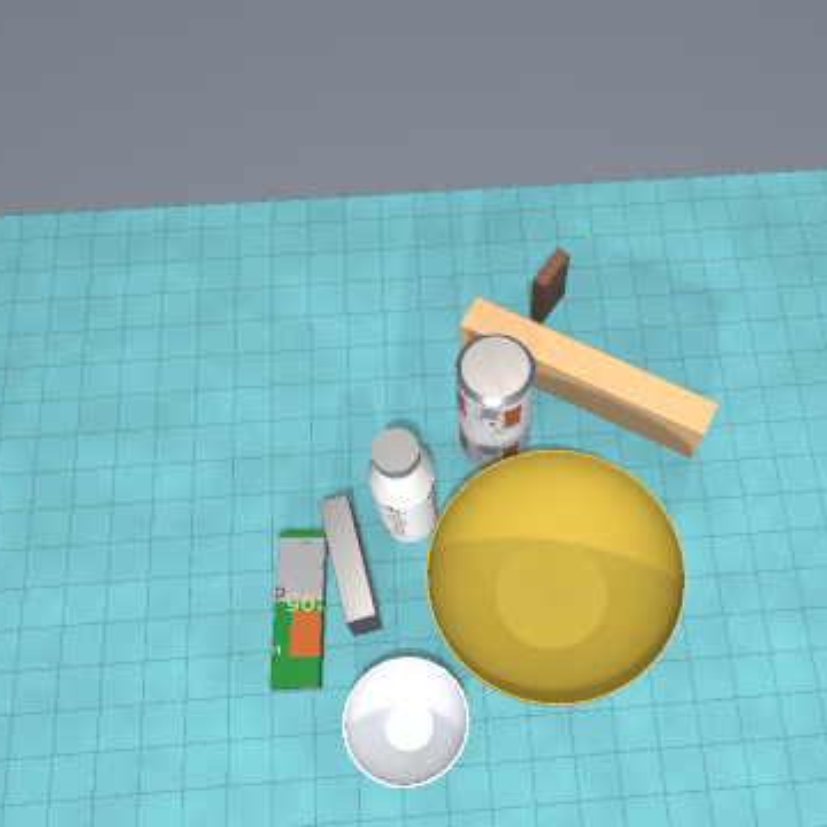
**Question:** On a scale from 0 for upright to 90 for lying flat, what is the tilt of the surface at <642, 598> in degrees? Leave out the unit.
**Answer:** 49

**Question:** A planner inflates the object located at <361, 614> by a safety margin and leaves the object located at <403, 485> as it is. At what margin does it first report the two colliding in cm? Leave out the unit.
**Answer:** 1.8

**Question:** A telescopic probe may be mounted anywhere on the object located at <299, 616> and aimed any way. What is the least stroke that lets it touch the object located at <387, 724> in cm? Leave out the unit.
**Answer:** 2.8

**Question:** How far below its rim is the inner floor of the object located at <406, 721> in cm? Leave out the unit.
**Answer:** 2.9

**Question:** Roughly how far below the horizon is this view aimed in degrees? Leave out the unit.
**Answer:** 67

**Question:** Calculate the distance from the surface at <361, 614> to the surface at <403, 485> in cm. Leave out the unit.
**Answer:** 9.9

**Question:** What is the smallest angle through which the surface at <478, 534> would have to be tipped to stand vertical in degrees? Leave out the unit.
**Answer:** 48

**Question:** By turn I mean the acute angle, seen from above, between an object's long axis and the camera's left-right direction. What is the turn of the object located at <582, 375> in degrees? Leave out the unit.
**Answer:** 28

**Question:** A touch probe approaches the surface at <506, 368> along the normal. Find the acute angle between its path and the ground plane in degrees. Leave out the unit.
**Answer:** 90

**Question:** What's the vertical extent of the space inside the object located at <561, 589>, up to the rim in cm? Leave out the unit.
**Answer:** 6.2

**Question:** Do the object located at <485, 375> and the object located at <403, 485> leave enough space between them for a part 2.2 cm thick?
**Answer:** Yep

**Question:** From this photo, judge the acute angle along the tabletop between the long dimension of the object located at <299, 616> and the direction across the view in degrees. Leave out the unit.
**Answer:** 89

